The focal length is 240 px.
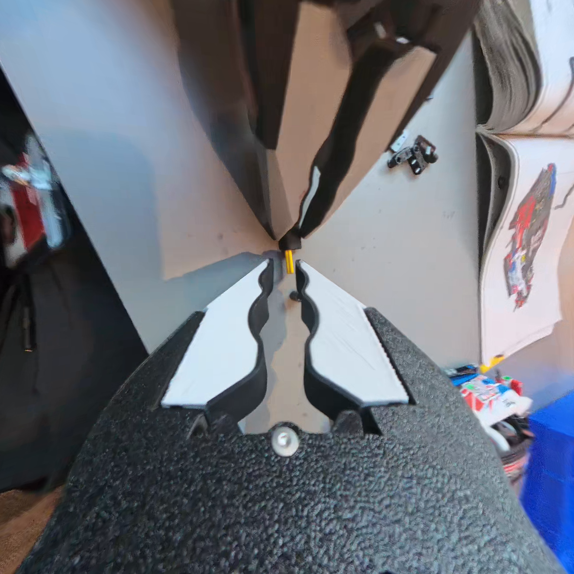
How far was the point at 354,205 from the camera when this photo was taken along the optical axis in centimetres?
18.6

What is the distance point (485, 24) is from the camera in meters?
0.214

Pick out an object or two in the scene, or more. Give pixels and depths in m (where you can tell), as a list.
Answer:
- table (388,264): 0.207 m
- black connector (290,242): 0.155 m
- yellow rod (289,265): 0.158 m
- open instruction booklet (521,248): 0.286 m
- tiny black clip (293,296)
- blue toy car (491,391): 0.235 m

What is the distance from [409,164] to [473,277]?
148 millimetres

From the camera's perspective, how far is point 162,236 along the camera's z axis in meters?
0.132

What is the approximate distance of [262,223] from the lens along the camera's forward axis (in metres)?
0.155

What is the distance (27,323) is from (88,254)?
0.223ft

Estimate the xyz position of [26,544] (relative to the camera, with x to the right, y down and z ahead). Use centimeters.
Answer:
(-70.9, 70.1, 65.6)

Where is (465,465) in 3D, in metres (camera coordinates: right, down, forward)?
(0.038, 0.038, 0.052)

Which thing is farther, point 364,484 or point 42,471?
point 42,471

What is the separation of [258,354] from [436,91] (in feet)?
0.904

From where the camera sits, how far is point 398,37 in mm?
94

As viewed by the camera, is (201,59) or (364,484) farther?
(201,59)

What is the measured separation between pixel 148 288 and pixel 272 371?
0.095 m

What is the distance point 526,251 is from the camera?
29.4 centimetres

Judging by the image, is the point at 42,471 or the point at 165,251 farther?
the point at 42,471

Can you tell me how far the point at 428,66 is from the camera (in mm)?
100

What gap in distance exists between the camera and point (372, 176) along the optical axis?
0.626 ft
